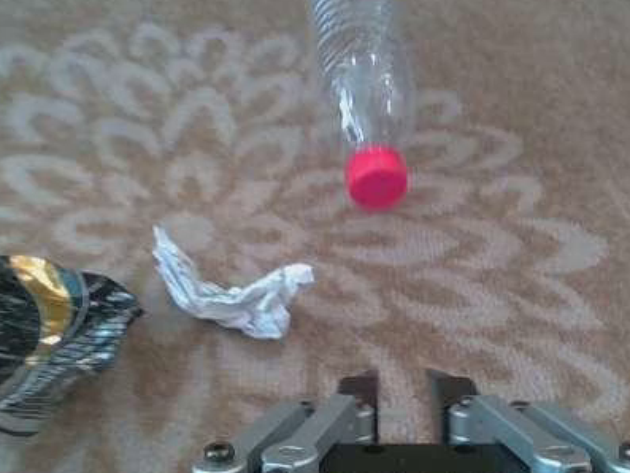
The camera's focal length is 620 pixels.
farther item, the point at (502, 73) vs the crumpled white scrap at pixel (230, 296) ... point at (502, 73)
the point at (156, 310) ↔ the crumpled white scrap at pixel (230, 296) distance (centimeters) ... 3.6
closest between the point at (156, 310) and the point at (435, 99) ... point at (156, 310)
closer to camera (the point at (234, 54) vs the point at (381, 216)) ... point at (381, 216)
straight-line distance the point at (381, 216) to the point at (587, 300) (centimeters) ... 11.8
